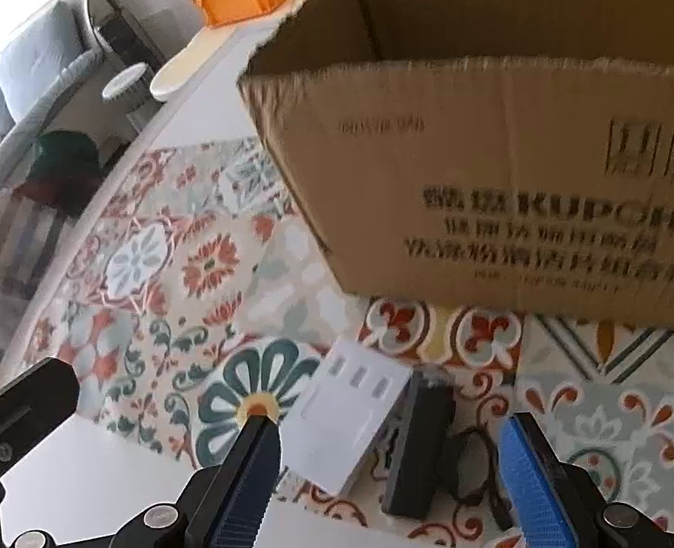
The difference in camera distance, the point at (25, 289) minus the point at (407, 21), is 23.1 cm.
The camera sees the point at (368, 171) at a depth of 18.6 cm.
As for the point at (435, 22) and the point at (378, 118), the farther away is the point at (435, 22).
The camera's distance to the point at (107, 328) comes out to 35.6 cm.
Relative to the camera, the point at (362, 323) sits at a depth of 27.5 cm.
